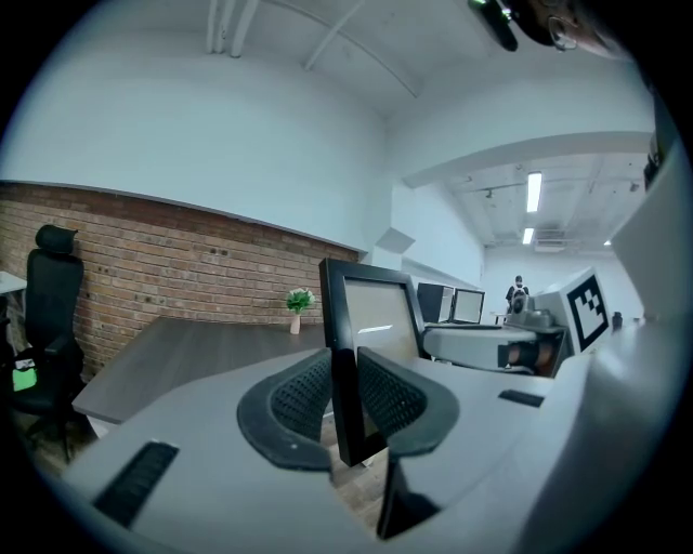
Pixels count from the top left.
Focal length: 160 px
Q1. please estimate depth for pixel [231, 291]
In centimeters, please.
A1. 91.9 cm.

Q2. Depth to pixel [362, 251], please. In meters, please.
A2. 1.394 m.

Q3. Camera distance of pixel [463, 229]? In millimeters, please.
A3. 2996 mm.

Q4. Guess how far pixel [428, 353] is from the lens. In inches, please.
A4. 5.1 in.

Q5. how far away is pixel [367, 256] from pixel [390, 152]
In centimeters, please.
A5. 116.5 cm.

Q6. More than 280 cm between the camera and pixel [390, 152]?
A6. No.

